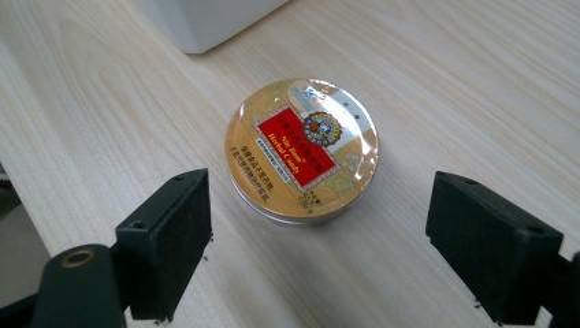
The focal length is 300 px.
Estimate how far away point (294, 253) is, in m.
0.141
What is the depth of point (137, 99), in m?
0.173
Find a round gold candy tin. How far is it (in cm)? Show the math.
Location: (302, 140)
Edges: (225, 151), (376, 151)
Size in pixels = 376 - 225 = 151 px
Real size: about 6.9 cm
Depth = focal length * real size / size in pixels = 300 * 6.9 / 151 = 13.7 cm
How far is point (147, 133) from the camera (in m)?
0.165
